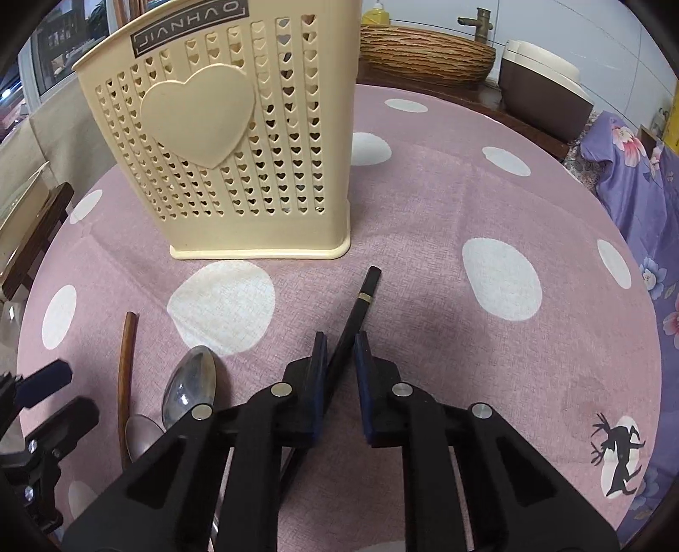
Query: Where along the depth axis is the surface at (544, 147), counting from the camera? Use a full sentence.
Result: The camera depth at the surface at (544, 147) is 0.381 meters.
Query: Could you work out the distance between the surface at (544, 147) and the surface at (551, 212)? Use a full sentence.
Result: The actual distance between the surface at (544, 147) and the surface at (551, 212) is close to 0.357 meters.
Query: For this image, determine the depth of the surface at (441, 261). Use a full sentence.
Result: The range from the camera to the surface at (441, 261) is 0.159 meters.
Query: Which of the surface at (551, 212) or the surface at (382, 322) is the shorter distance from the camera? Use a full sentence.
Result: In the depth comparison of the surface at (551, 212) and the surface at (382, 322), the closer one is the surface at (382, 322).
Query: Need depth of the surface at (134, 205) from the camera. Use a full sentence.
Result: The camera's distance to the surface at (134, 205) comes out to 0.207 meters.
